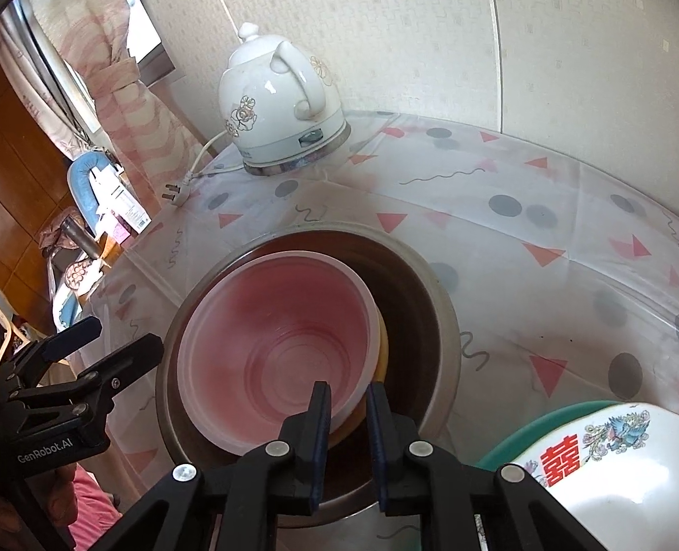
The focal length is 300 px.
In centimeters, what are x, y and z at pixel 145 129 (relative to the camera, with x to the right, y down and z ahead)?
(-35.5, -28.2, 42.9)

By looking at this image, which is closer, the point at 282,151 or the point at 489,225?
the point at 489,225

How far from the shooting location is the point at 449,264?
0.213 meters

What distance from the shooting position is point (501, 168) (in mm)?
268

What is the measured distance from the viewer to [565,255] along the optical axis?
0.190m

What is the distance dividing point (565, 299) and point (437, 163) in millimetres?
188

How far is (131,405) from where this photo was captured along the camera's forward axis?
211mm

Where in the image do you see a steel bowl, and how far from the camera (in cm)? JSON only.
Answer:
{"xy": [433, 311], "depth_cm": 13.8}

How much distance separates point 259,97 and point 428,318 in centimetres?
29.4

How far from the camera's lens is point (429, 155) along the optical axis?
0.305 m

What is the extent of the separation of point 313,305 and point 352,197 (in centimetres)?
14.6

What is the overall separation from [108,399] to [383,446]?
117mm

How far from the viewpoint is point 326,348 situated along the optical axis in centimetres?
18.6

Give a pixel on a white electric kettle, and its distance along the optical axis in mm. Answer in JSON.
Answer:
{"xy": [281, 109], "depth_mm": 298}

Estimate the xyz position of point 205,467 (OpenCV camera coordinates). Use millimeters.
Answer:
(-70, 96, 121)

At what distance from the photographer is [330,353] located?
0.184m

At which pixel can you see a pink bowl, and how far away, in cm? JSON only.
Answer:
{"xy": [276, 340], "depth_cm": 19.3}

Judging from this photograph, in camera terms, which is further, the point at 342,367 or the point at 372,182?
the point at 372,182

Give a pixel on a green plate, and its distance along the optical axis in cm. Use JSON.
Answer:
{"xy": [527, 431], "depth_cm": 12.2}

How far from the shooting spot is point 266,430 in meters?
0.151

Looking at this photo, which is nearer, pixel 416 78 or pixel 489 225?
pixel 489 225
